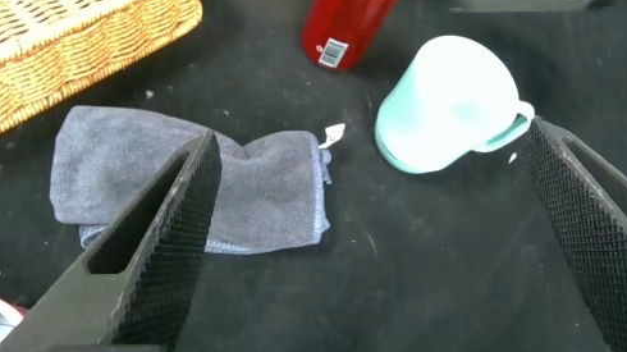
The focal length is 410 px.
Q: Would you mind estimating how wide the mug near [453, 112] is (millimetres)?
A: Looks like 74 millimetres.
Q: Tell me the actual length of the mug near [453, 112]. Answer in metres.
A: I'd say 0.112 metres.
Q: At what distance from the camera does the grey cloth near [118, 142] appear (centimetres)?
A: 23.7 centimetres from the camera.
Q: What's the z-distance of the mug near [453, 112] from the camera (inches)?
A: 10.9 inches, roughly.
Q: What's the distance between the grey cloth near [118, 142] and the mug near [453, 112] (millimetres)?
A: Around 209 millimetres, point to point.
